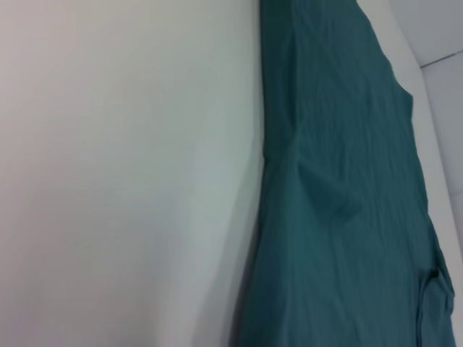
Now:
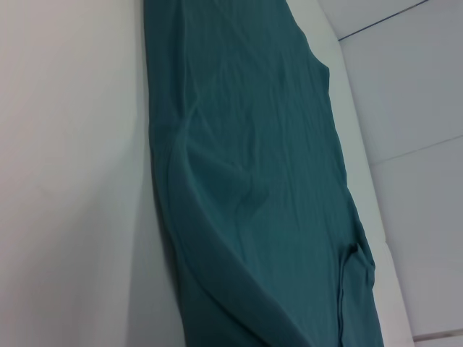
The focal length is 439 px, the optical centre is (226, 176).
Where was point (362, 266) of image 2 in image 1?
[442, 291]
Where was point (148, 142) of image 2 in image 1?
[264, 151]
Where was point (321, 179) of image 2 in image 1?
[403, 202]
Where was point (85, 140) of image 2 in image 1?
[222, 145]
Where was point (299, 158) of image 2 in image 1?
[384, 180]
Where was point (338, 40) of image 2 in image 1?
[420, 67]
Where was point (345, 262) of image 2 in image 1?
[425, 285]
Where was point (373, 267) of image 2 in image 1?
[453, 294]
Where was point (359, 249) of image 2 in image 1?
[439, 274]
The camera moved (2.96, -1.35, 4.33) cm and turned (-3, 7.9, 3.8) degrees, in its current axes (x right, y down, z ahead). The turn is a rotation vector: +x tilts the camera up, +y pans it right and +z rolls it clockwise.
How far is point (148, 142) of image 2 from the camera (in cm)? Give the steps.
Same point in image 1: (264, 151)
Lens distortion: small
With the camera's turn undone = (264, 151) rotated by (3, -7.9, -3.8) degrees = (201, 127)
Parallax in x = 201 − 148 = 53 px
Pixels from centre = 201 − 226 = -25 px
Depth = (focal length × move right − pixels from centre × move ahead) ÷ parallax = (439 × 2.96 − (-25) × 4.33) ÷ 53 = (1299.44 − (-108.25)) ÷ 53 = 1407.69 ÷ 53 = 26.6 cm
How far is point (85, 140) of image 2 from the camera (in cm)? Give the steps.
Same point in image 1: (222, 145)
Lens distortion: small
With the camera's turn undone = (222, 145) rotated by (3, -7.9, -3.8) degrees = (158, 124)
Parallax in x = 158 − 85 = 73 px
Pixels from centre = 158 − 226 = -68 px
Depth = (focal length × move right − pixels from centre × move ahead) ÷ parallax = (439 × 2.96 − (-68) × 4.33) ÷ 73 = (1299.44 − (-294.44)) ÷ 73 = 1593.88 ÷ 73 = 21.8 cm
